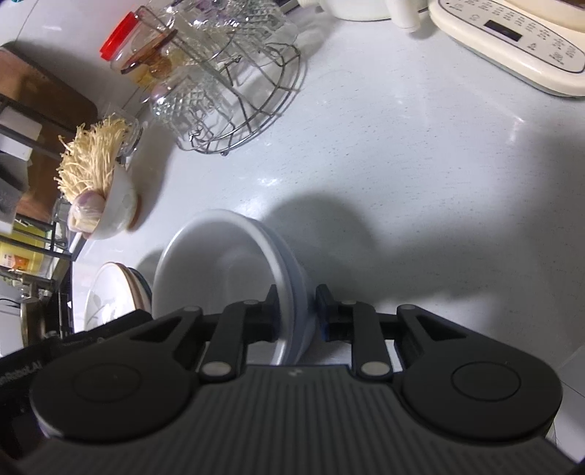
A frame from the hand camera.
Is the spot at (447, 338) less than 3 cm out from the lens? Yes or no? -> no
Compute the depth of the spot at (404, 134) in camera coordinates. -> about 17.9 cm
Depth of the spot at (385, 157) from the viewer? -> about 18.2 cm
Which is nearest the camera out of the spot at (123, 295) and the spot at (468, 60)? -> the spot at (468, 60)
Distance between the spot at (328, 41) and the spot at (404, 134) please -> about 15.8 cm
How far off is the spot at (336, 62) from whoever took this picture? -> about 23.1 cm
